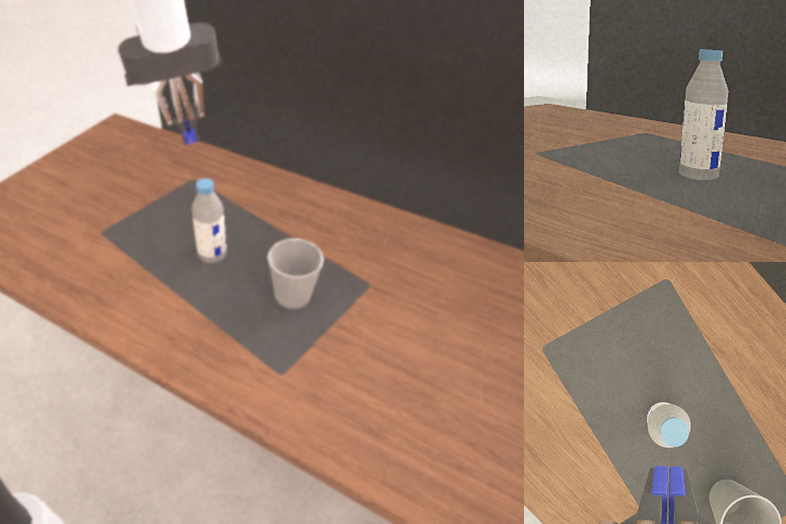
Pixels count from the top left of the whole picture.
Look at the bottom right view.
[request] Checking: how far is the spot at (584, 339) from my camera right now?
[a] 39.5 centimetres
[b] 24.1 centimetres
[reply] a
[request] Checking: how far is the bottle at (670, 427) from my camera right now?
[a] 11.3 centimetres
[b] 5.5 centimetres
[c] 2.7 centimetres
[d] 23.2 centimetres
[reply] d
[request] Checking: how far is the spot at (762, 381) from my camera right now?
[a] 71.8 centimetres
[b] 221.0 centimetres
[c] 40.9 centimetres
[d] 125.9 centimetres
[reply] c
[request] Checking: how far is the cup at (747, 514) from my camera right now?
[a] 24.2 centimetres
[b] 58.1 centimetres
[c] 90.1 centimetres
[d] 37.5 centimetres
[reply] d
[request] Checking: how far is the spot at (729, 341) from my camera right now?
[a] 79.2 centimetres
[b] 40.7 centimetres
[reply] b
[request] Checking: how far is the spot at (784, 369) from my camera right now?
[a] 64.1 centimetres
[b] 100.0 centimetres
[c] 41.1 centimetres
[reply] c
